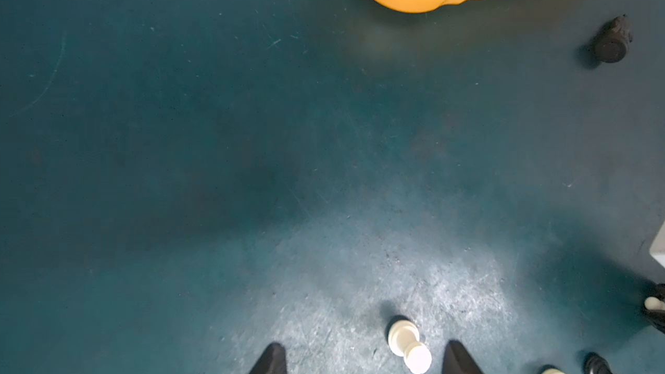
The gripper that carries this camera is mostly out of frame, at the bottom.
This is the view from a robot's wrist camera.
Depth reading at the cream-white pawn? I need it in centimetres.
Maybe 17.9 cm.
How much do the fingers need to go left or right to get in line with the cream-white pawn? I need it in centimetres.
Just about 2.3 cm right.
